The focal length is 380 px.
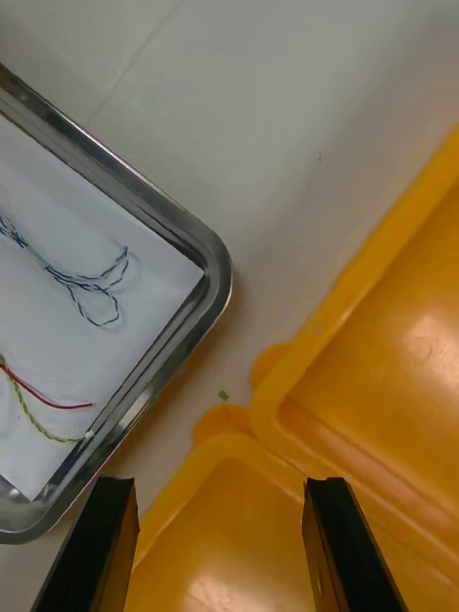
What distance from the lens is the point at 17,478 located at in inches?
10.88

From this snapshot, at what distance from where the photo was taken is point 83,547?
0.258 ft

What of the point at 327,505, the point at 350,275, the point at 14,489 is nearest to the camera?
the point at 327,505

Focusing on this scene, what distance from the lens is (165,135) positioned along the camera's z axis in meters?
0.257

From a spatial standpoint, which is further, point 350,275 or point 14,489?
point 14,489

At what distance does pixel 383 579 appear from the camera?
71mm

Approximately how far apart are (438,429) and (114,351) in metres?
0.246

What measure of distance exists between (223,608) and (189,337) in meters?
0.226

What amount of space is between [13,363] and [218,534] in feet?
0.651

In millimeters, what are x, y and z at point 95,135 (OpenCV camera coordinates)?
(-86, -116, 256)

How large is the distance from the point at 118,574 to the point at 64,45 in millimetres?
298

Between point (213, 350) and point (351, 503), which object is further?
point (213, 350)

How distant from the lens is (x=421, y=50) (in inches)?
9.96

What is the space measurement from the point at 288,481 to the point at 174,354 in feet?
0.328

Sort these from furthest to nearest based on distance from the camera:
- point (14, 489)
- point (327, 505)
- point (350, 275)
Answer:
point (14, 489), point (350, 275), point (327, 505)

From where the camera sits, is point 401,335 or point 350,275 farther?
point 401,335

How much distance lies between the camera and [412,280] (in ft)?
0.878

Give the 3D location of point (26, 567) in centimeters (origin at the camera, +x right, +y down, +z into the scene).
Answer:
(-15.2, 20.4, 29.1)

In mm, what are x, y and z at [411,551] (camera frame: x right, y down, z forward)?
(112, 145, 220)

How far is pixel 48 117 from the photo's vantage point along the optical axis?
0.737ft

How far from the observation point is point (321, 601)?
8.5cm

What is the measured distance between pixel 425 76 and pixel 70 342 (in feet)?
1.008

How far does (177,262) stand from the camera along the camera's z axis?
0.861ft
